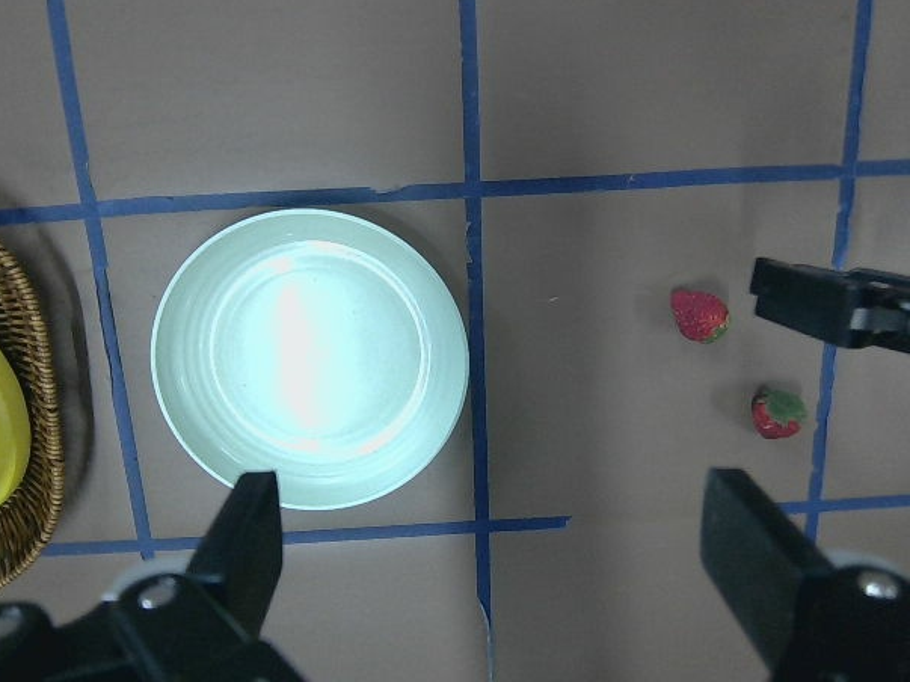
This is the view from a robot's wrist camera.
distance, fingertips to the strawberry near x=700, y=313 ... 32 cm.
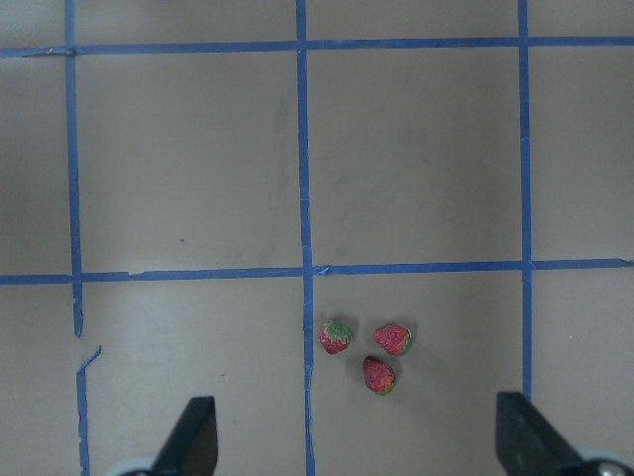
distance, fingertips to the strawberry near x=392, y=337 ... 32 cm.
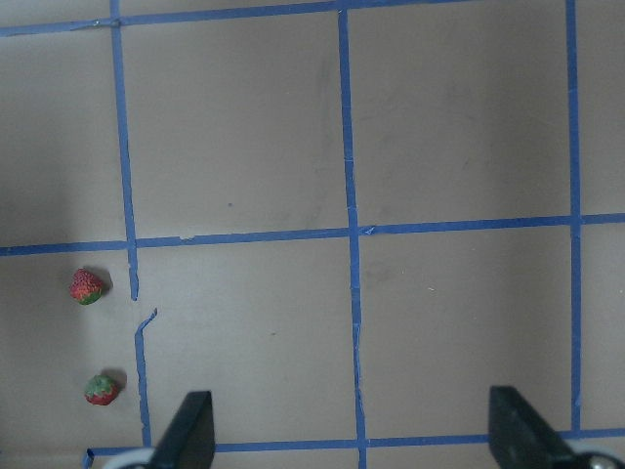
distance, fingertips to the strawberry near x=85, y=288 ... 42 cm.
